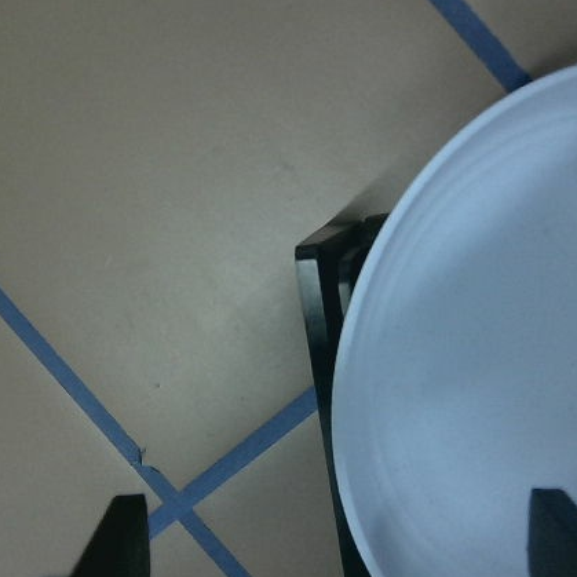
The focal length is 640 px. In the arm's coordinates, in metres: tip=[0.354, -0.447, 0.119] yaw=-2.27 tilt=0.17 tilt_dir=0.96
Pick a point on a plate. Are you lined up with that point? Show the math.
Plate: at (530, 343)
Spot straight below the gripper: (344, 461)
Gap right in the image ≈ 0.062 m
Gap up in the image ≈ 0.023 m
Image right, in the arm's axes = (cos(yaw), sin(yaw)) = (cos(-2.27), sin(-2.27)) = (-0.644, -0.765)
Image up, in the arm's axes = (-sin(yaw), cos(yaw)) = (0.765, -0.644)
Move = gap right · image right + gap up · image up = 0.062 · (-0.644, -0.765) + 0.023 · (0.765, -0.644) = (-0.022, -0.062) m
Goal = tip + move = (0.354, -0.447) + (-0.022, -0.062) = (0.332, -0.509) m
Length of the move = √((-0.022)² + (-0.062)²) = 0.066 m
Lined up (within 0.02 m)? 0.066 ≥ 0.02, so no
